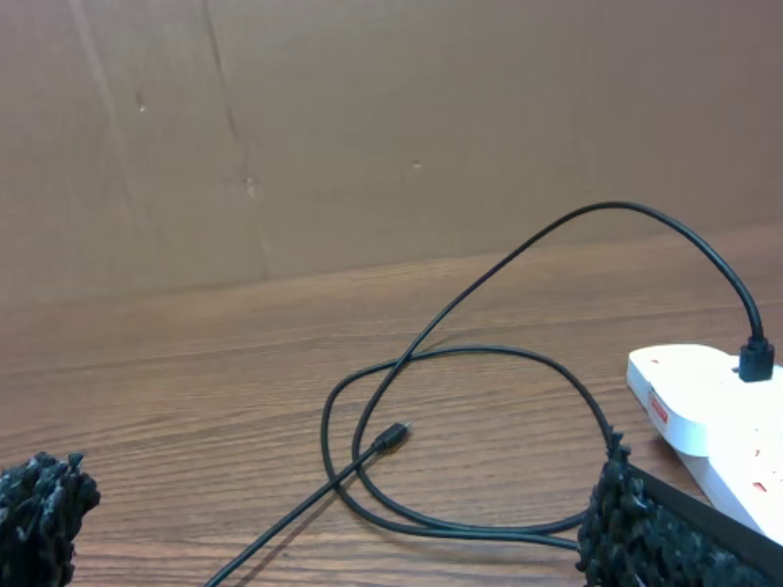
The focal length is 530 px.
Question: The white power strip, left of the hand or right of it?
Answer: right

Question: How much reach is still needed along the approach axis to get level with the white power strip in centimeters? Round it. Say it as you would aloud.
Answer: twelve centimetres

